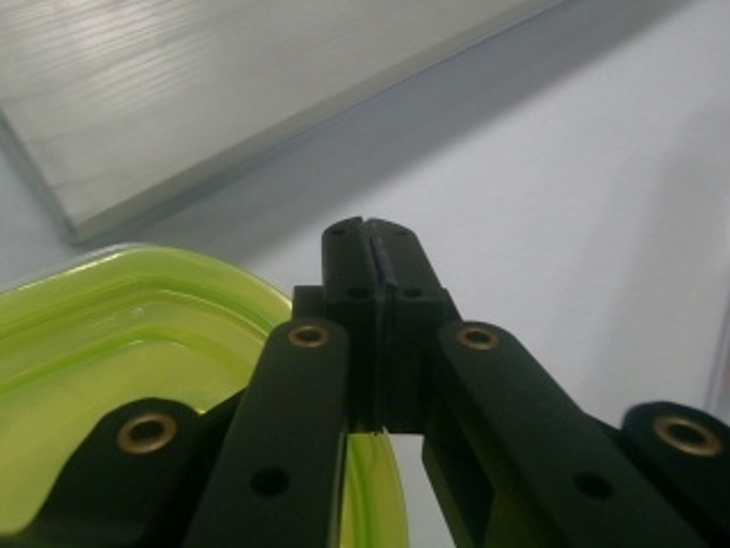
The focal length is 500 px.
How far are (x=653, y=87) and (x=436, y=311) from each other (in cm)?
23.8

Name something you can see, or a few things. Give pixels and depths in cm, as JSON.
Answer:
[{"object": "container", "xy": [19, 421], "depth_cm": 12.8}]

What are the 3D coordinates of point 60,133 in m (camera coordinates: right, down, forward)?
(-0.114, -0.053, 0.177)

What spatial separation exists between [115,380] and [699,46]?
0.328m

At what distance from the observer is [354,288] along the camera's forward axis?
91 mm

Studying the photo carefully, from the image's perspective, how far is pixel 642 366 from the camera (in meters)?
0.181

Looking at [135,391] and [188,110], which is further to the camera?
[188,110]

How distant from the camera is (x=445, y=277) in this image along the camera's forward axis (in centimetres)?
18.6

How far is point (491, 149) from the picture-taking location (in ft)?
0.725

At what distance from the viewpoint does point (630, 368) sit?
0.591 ft

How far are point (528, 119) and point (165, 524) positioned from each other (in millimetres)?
228

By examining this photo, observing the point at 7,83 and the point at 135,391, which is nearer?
the point at 135,391

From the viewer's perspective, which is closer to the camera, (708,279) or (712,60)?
(708,279)

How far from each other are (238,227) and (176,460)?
136mm

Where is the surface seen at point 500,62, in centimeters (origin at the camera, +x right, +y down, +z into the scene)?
(6.7, -10.5, 25.0)

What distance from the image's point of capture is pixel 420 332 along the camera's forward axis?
87mm

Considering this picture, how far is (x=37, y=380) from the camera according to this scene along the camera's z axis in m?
0.137

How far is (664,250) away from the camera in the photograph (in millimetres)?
208
